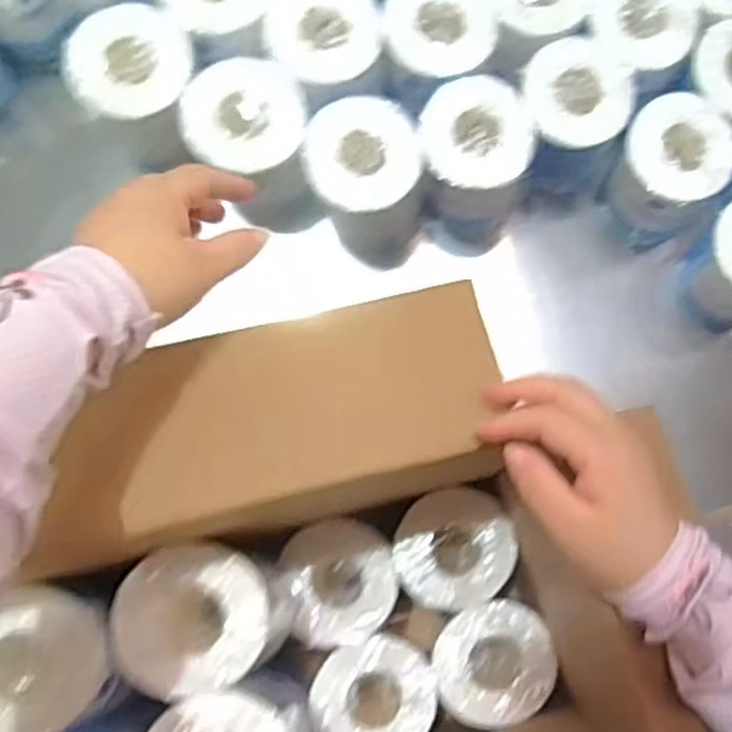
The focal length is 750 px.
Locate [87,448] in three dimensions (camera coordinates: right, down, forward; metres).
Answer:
(-0.152, 0.048, 0.445)

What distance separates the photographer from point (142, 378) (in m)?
0.456

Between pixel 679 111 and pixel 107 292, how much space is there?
55.5 centimetres

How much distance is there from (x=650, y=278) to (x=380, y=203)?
0.317 meters

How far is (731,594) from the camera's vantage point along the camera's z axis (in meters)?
0.335

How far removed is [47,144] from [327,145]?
36.3 cm

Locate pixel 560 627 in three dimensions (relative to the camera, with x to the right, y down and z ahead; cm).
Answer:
(16.1, 21.6, 58.3)

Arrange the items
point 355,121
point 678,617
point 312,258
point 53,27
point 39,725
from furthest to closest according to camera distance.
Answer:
1. point 312,258
2. point 53,27
3. point 355,121
4. point 39,725
5. point 678,617

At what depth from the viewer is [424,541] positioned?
0.608 m

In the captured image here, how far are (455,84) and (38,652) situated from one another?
1.837ft

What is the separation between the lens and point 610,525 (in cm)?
34.2

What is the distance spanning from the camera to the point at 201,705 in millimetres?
492

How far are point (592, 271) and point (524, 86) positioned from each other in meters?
0.233

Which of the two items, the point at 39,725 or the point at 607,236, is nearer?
the point at 39,725

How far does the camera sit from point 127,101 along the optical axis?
0.717 m

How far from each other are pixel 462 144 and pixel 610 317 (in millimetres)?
283

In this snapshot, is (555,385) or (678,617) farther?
(555,385)

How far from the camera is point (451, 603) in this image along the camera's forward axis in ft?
1.959

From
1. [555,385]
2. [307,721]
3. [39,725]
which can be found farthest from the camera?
[307,721]

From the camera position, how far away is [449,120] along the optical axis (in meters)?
0.690

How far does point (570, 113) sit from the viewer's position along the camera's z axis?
0.693 m

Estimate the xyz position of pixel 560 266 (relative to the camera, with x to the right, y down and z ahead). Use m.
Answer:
(0.227, -0.114, 0.855)

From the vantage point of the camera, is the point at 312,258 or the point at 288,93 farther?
the point at 312,258
